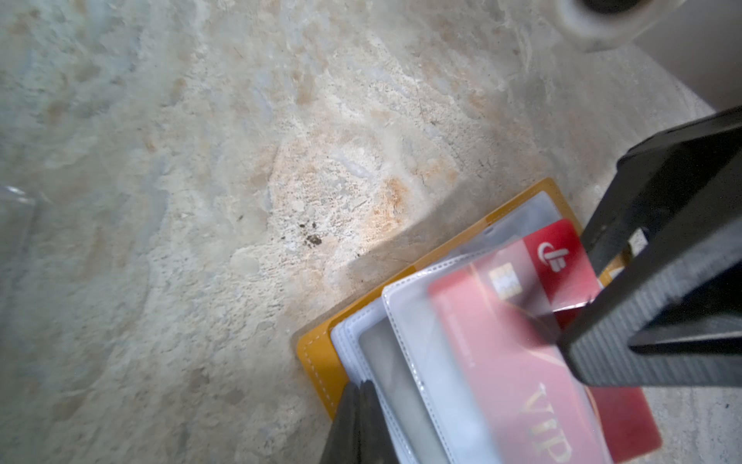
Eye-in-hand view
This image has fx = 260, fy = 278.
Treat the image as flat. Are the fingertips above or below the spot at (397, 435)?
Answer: Above
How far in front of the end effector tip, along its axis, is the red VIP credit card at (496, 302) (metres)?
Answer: Approximately 0.008 metres
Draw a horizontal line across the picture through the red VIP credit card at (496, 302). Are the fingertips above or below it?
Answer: Below
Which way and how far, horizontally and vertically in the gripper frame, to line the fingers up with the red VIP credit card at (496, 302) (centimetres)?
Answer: Right: 4.8 centimetres and up: 3.3 centimetres
